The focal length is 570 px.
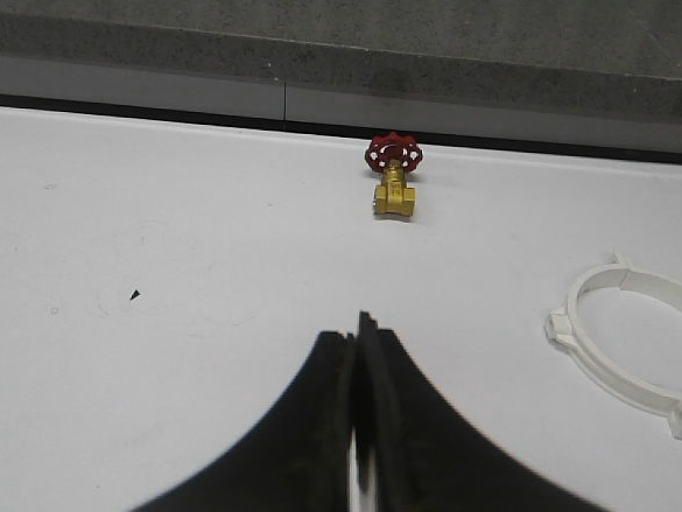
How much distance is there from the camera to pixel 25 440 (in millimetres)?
332

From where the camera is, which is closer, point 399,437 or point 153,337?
point 399,437

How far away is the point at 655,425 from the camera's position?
1.197ft

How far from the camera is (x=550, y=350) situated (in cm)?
40.3

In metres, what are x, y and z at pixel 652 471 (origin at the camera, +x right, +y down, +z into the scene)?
(0.185, 0.128, 0.342)

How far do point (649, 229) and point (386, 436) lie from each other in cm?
50.5

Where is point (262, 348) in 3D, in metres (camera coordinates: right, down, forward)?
(-0.052, 0.062, 0.387)

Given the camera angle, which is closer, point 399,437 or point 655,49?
point 399,437

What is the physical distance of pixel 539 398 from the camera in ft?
1.23

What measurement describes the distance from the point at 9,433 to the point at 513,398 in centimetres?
30.1

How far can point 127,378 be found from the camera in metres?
0.36

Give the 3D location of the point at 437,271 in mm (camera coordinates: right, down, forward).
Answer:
(77, 12, 451)

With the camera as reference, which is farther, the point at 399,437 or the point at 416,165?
the point at 416,165

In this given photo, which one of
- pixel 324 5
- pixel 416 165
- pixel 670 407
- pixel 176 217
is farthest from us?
pixel 324 5

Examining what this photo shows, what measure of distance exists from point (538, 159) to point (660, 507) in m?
0.34

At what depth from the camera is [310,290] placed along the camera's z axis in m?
0.43

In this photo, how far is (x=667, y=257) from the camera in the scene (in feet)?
1.58

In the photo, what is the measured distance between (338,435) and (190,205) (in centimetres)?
42.9

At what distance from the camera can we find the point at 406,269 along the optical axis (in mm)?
449

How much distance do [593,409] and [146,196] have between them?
379mm

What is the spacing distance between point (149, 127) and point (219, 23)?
0.12 metres

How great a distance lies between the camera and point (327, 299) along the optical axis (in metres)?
0.42

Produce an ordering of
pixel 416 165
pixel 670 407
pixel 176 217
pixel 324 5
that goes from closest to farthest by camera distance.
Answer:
pixel 670 407 < pixel 176 217 < pixel 416 165 < pixel 324 5
